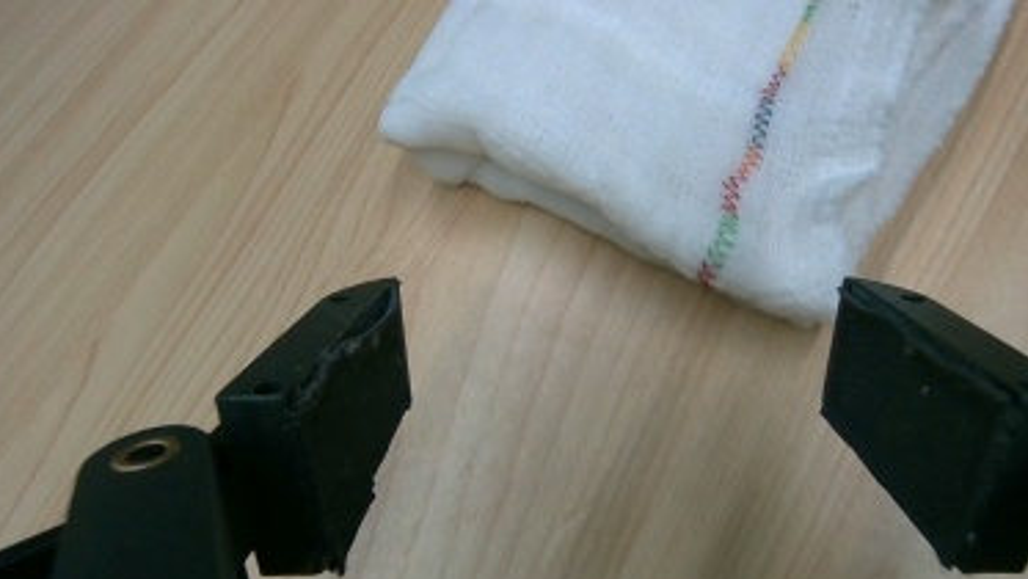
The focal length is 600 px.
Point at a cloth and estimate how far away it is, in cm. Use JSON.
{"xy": [723, 128], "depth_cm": 14.3}
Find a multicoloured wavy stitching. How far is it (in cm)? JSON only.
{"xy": [748, 166], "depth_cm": 14.0}
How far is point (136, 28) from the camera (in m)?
0.251
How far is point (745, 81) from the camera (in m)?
0.146
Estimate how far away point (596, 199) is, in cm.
14.9
